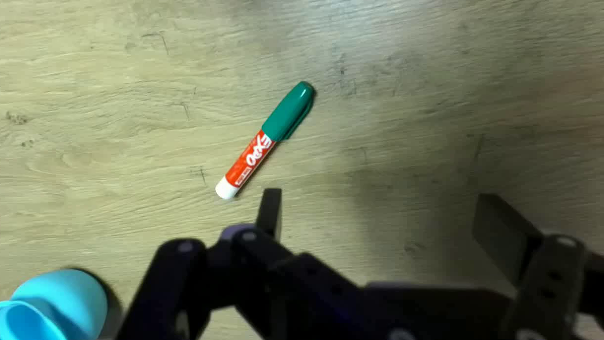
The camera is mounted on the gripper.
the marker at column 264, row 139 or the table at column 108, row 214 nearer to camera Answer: marker
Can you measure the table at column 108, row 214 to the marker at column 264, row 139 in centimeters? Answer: 21.2
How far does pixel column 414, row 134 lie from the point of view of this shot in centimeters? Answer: 28.7
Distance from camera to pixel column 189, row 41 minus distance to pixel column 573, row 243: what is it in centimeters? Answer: 18.5
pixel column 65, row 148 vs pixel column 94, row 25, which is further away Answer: pixel column 65, row 148
